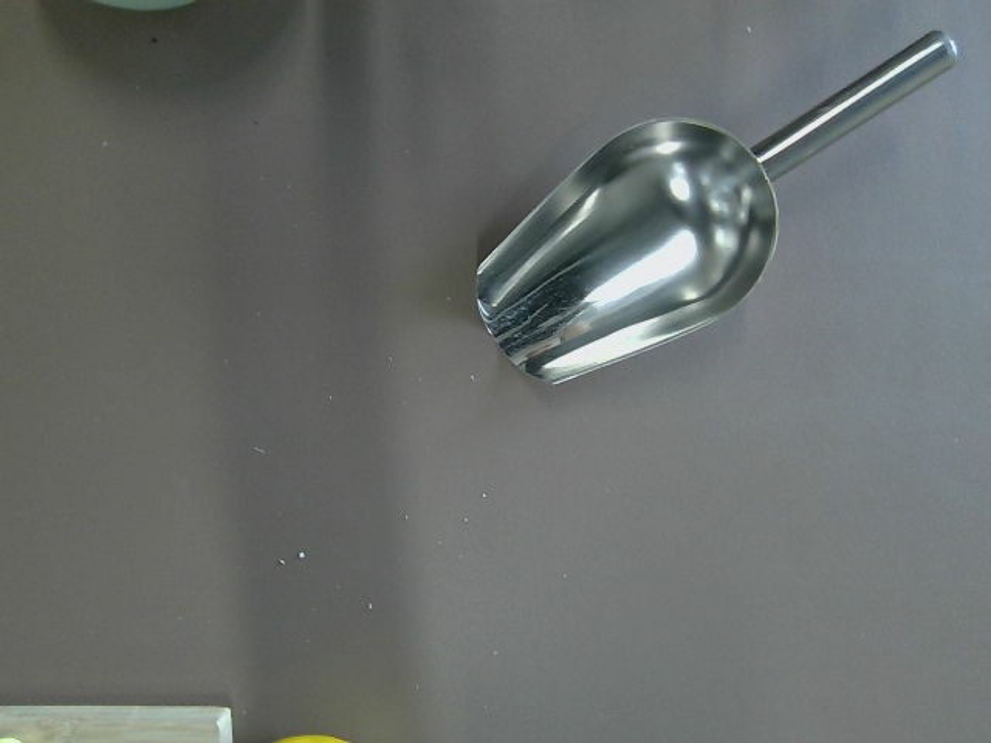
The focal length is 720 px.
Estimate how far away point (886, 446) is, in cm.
37.7
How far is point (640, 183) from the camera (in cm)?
34.0
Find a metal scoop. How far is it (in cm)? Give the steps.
Location: (655, 236)
Edges: (669, 120), (772, 252)
Size in the image = sqrt((772 - 669)^2 + (252 - 120)^2) = 167 px
Actual size: about 7.7 cm
Distance = focal length * actual size / size in the image = 720 * 7.7 / 167 = 33.2 cm
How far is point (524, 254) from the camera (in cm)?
34.8
